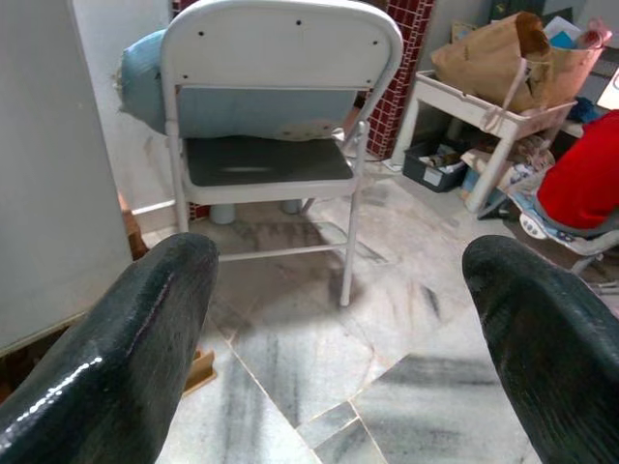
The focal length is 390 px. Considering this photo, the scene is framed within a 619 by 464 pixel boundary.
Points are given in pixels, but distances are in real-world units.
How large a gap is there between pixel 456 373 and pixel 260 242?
678 millimetres

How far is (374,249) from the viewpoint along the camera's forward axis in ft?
4.250

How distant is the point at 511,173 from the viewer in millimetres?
1459

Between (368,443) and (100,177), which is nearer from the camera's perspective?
(100,177)

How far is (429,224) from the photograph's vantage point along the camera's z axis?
56.53 inches

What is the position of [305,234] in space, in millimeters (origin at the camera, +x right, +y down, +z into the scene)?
(-13, 22, 1312)

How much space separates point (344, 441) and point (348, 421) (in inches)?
1.63

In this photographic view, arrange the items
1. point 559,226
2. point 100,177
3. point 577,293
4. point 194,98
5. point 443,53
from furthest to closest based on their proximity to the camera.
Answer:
point 443,53, point 559,226, point 194,98, point 100,177, point 577,293

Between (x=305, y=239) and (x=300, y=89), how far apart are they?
616mm

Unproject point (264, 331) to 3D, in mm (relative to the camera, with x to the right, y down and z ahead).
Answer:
(-113, 264, 1002)

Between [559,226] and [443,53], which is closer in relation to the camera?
[559,226]

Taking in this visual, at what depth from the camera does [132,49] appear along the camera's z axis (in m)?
0.677

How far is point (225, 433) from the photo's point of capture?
807 millimetres

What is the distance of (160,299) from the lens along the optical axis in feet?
0.221

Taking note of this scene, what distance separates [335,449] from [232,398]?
9.61 inches

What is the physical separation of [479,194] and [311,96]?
3.128 ft

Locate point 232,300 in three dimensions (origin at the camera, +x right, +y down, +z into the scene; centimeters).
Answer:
(-20.7, 19.7, 106.5)

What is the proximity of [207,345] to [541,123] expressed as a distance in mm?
1355

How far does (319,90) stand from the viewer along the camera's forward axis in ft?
2.566

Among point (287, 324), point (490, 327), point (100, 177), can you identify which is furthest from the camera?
point (287, 324)

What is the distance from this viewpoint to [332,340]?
1003mm

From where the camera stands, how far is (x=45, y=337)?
728 mm

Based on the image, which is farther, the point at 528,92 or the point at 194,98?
the point at 528,92
